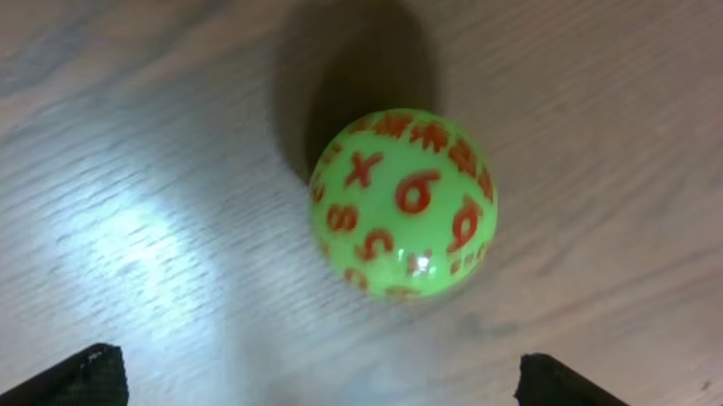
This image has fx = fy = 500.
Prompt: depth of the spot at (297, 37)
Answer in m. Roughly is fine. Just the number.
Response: 0.17

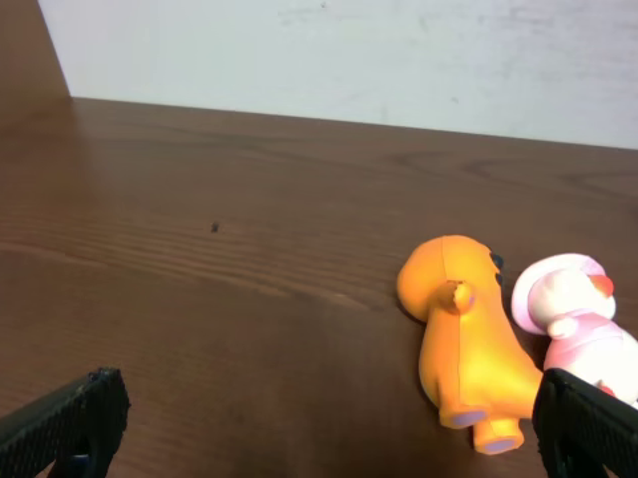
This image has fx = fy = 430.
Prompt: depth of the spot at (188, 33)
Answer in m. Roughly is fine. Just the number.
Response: 0.59

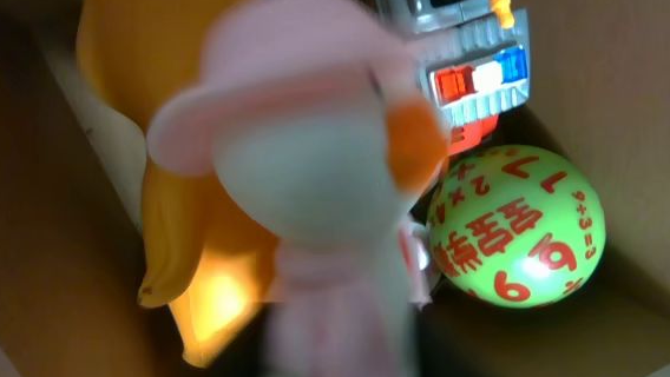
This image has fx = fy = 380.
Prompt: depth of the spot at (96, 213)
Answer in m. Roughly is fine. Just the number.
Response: 0.14

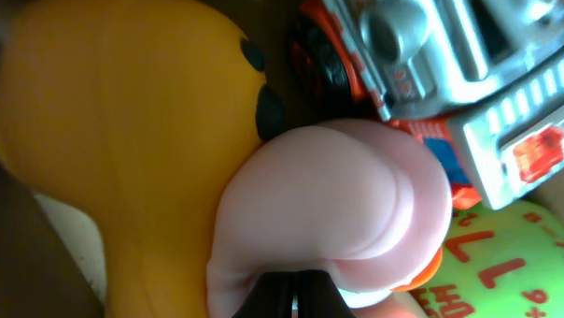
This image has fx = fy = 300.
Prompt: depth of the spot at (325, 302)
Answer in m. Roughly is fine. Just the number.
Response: 0.06

